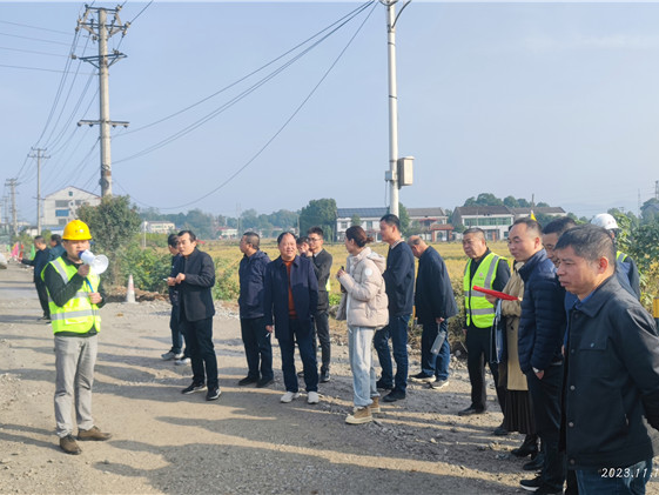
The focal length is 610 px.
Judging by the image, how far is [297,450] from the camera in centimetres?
564

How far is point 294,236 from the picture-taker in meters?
7.51

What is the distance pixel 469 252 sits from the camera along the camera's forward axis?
6.92 meters

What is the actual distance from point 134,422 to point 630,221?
1129 cm

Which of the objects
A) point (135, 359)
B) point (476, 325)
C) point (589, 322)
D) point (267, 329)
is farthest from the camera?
point (135, 359)

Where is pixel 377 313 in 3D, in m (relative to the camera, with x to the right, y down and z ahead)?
(0.50, 0.69, 6.38)

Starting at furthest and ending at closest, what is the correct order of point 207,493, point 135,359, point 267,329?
point 135,359 > point 267,329 > point 207,493

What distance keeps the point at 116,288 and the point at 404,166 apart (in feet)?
39.6

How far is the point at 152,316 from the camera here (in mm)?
14187

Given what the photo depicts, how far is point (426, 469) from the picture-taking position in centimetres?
527

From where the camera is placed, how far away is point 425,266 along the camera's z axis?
27.3 feet

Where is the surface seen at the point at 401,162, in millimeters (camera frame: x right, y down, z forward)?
(1313, -1560, 11332)

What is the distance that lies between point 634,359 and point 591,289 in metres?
0.43

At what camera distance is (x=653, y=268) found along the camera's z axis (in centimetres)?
1252

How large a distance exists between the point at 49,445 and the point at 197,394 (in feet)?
7.12

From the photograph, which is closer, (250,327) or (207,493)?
(207,493)

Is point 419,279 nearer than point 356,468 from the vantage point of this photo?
No

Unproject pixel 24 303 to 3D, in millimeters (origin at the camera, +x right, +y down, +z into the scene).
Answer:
(-8481, 1569, 16374)

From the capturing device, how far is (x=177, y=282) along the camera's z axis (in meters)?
7.25

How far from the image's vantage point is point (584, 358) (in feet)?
10.9

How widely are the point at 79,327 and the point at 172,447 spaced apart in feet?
4.71

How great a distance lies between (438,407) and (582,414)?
4.08 metres

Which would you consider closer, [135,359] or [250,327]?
[250,327]
